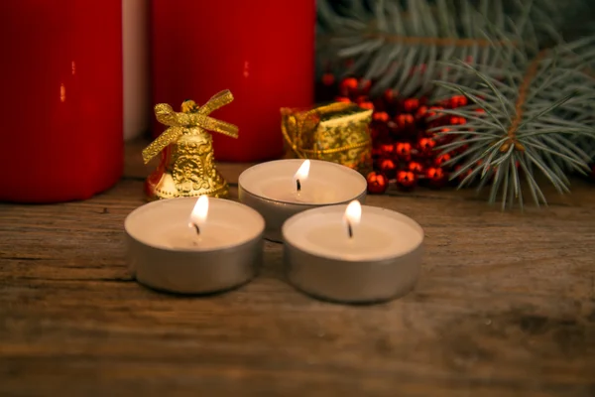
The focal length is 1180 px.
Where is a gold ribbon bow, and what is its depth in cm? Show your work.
Pixel: (189, 123)
Edges: (143, 150), (232, 99)
Apparent size = sqrt((232 - 143)^2 + (150 - 99)^2) = 103 px
Actual size ≈ 3.2 cm
Distance from the camera = focal length * actual size / apparent size = 1180 * 3.2 / 103 = 36.7 cm
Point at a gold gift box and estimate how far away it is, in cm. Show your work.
Pixel: (330, 134)
Edges: (282, 123), (371, 143)
Apparent size = sqrt((371 - 282)^2 + (143 - 123)^2) = 91 px
Actual size ≈ 3.1 cm
Distance from the camera = focal length * actual size / apparent size = 1180 * 3.1 / 91 = 40.2 cm
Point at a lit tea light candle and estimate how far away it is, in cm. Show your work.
Pixel: (352, 252)
Edges: (284, 249), (420, 256)
Apparent size = sqrt((420 - 284)^2 + (256 - 249)^2) = 136 px
Actual size ≈ 3.8 cm
Distance from the camera = focal length * actual size / apparent size = 1180 * 3.8 / 136 = 33.0 cm
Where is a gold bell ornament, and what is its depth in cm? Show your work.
Pixel: (187, 151)
Edges: (172, 198), (221, 91)
Apparent size = sqrt((221 - 172)^2 + (198 - 91)^2) = 118 px
Actual size ≈ 3.7 cm
Distance from the camera = focal length * actual size / apparent size = 1180 * 3.7 / 118 = 37.0 cm
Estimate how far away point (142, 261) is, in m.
0.321
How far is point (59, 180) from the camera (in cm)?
37.2
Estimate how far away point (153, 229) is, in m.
0.338
